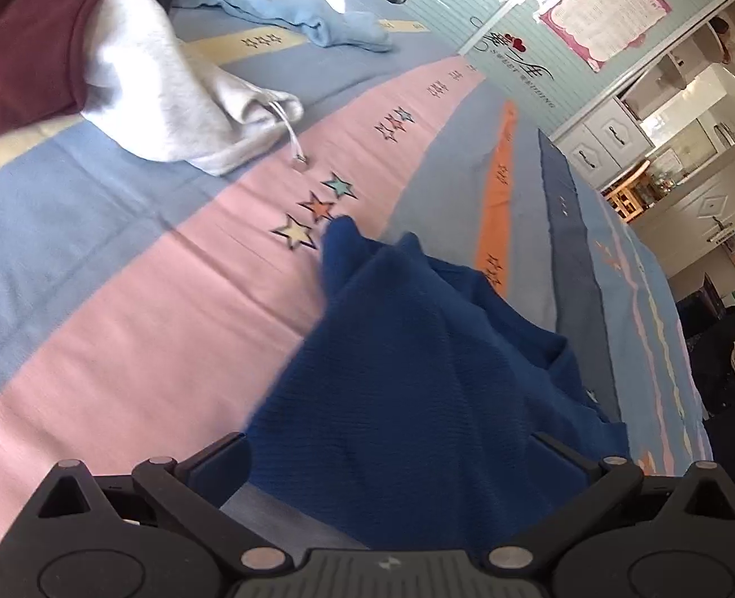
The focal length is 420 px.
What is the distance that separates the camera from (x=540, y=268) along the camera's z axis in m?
0.576

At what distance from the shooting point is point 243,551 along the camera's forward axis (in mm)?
59

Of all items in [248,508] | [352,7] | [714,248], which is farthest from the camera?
[714,248]

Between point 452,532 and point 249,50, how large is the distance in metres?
0.548

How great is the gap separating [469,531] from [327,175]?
0.321 metres

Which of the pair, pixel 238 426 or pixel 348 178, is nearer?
pixel 238 426

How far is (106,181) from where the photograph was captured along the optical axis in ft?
0.791

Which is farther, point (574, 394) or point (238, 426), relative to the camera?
point (574, 394)

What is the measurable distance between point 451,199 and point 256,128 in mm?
280

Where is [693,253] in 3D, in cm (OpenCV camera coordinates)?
(201.4, -33.5, 204.9)

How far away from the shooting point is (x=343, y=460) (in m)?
0.218

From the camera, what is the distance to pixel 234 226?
288 millimetres

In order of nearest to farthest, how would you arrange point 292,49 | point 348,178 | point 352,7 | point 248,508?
point 248,508 → point 348,178 → point 292,49 → point 352,7

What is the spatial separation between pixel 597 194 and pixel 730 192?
1765 mm

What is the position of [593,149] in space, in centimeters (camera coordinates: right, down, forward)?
(125.6, -87.3, 204.0)

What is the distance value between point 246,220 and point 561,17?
2.216 m

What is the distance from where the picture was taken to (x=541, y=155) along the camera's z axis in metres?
1.052

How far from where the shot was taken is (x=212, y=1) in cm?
45.1

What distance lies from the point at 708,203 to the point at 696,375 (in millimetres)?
1654

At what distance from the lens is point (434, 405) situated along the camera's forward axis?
0.267 m

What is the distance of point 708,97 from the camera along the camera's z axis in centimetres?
299.0

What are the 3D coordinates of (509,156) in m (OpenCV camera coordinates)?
(0.293, -0.303, 0.815)

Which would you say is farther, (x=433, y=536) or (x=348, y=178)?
(x=348, y=178)
